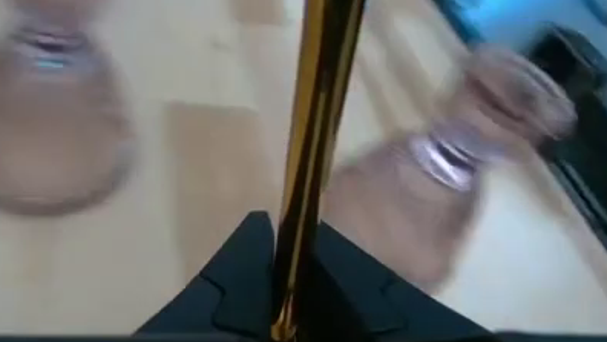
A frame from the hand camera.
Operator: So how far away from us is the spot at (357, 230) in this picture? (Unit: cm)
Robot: 21 centimetres.
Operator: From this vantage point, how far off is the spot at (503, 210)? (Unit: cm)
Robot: 28 centimetres.
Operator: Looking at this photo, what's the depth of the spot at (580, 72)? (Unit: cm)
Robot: 31 centimetres.
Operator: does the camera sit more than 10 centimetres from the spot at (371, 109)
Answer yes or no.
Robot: Yes.
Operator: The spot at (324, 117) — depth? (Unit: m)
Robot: 0.07 metres.
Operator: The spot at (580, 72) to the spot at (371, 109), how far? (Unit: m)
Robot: 0.12 metres.
